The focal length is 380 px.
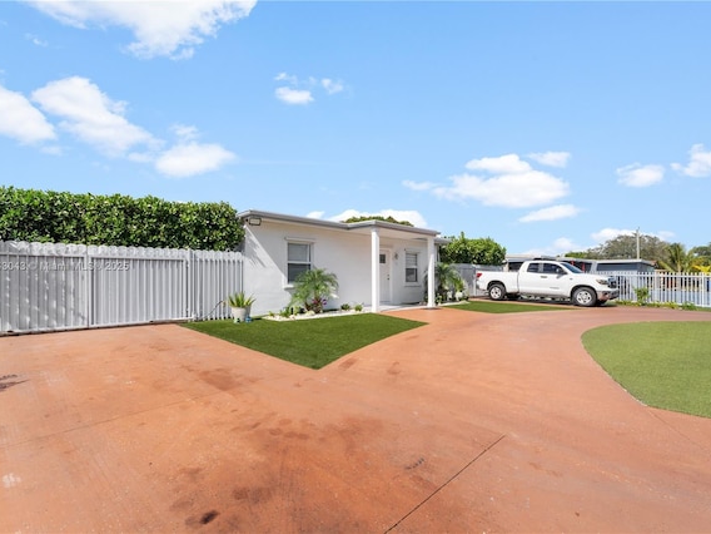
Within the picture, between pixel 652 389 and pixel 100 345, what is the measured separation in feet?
30.4

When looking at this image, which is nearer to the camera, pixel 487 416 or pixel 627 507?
pixel 627 507

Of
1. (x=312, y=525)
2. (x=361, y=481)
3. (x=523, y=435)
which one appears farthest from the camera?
(x=523, y=435)

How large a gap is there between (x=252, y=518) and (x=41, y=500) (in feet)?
5.02

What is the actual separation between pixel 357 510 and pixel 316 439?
3.67 ft

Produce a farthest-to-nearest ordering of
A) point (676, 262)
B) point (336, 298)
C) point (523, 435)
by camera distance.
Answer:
point (676, 262)
point (336, 298)
point (523, 435)

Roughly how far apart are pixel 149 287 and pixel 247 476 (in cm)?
853

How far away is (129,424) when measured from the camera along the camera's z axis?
4.00 metres

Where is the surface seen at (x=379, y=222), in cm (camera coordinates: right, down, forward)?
(84, -149, 1278)

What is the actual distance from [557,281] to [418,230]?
6845 millimetres

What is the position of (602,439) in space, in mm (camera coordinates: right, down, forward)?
(2443, 1699, 3657)

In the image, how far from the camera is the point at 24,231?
344 inches

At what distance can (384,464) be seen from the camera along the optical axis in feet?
10.5

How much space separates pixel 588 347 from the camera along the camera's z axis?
7.38 meters

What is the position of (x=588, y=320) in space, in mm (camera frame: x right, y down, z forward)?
(6872, 1568, 10910)

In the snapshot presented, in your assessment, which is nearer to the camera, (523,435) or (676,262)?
(523,435)

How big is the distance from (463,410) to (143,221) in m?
9.31

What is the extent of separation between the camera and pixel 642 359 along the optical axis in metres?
6.36

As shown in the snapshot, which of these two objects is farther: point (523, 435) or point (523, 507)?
point (523, 435)

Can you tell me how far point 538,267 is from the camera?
16.4 metres

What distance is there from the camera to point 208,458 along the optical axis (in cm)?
330

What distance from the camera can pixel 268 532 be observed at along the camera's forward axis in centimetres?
237

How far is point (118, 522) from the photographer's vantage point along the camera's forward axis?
2496 mm
